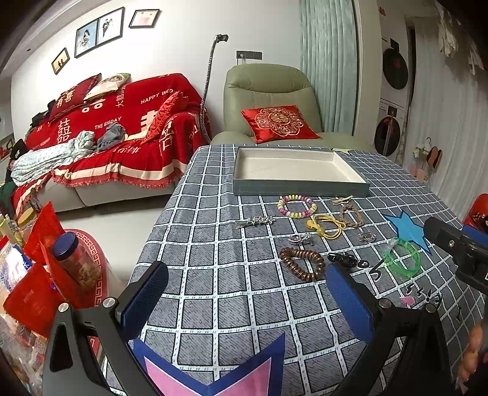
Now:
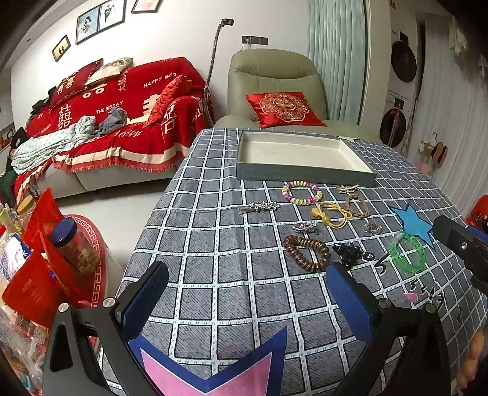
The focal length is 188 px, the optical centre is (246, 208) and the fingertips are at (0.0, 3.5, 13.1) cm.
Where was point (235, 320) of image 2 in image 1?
[235, 329]
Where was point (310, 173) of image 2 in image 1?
[304, 186]
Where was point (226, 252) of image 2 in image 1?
[225, 265]
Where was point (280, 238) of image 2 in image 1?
[277, 250]
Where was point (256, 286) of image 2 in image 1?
[254, 296]
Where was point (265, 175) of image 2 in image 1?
[261, 191]
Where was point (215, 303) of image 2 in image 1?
[216, 313]
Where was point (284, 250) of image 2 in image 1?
[280, 261]
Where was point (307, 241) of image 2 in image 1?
[302, 252]
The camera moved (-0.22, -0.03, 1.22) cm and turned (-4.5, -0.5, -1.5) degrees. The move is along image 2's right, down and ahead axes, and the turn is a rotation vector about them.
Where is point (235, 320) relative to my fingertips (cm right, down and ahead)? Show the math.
In image 1: (235, 329)
Lens distortion: too large to triangulate
Depth by eye ~ 15.5 cm
Right of the camera ~ -1.0 cm
Down from the camera ~ 10.6 cm
From the fingertips = (right, down, depth) - fingertips = (-1.0, 10.6, 15.5) - (0.0, 3.5, 13.1) = (-1.0, 7.1, 2.4) cm
Would the fingertips close on that exact spot? no
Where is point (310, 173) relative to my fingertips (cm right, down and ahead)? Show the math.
In image 1: (304, 186)
Lens distortion: small
With the camera's turn undone = (304, 186) rotated by (4.5, 0.5, 1.5) degrees = (307, 172)
Parallax in x = 307 - 310 = -3 px, too small to triangulate
Depth by eye ~ 32.3 cm
Right of the camera ~ 11.6 cm
Down from the camera ~ -6.4 cm
From the fingertips = (right, down, depth) - fingertips = (11.6, -6.4, 32.3) - (0.0, 3.5, 13.1) = (11.6, -9.9, 19.2) cm
Would the fingertips close on that exact spot? no
